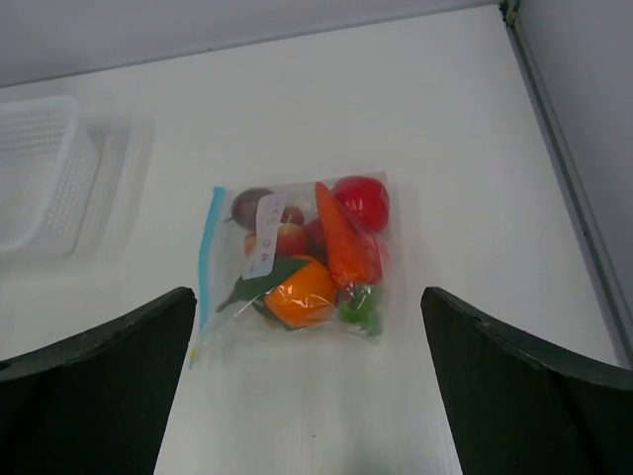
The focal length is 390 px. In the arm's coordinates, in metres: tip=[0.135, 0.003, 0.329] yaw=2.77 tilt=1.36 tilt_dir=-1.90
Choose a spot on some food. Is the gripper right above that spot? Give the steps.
Food: at (363, 195)
Spot straight below the gripper: (362, 391)
Gap right in the picture: about 0.017 m
Gap up in the picture: about 0.209 m
Picture right, in the arm's axes = (cos(yaw), sin(yaw)) = (cos(2.77), sin(2.77)) = (-0.932, 0.363)
Picture up, in the arm's axes = (-sin(yaw), cos(yaw)) = (-0.363, -0.932)
Move = gap right * picture right + gap up * picture up = 0.017 * (-0.932, 0.363) + 0.209 * (-0.363, -0.932) = (-0.092, -0.189) m
Target = tip + move = (0.135, 0.003) + (-0.092, -0.189) = (0.043, -0.186) m
Distance to move = sqrt((-0.092)^2 + (-0.189)^2) = 0.210 m
Lined up (within 0.02 m)? 0.210 >= 0.02, so no
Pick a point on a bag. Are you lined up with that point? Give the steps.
Bag: at (295, 254)
Spot straight below the gripper: (362, 391)
Gap right in the picture: about -0.056 m
Gap up in the picture: about 0.124 m
Picture right, in the arm's axes = (cos(yaw), sin(yaw)) = (cos(2.77), sin(2.77)) = (-0.932, 0.363)
Picture up, in the arm's axes = (-sin(yaw), cos(yaw)) = (-0.363, -0.932)
Move = gap right * picture right + gap up * picture up = -0.056 * (-0.932, 0.363) + 0.124 * (-0.363, -0.932) = (0.007, -0.136) m
Target = tip + move = (0.135, 0.003) + (0.007, -0.136) = (0.142, -0.133) m
Distance to move = sqrt(0.007^2 + (-0.136)^2) = 0.136 m
Lined up (within 0.02 m)? 0.136 >= 0.02, so no
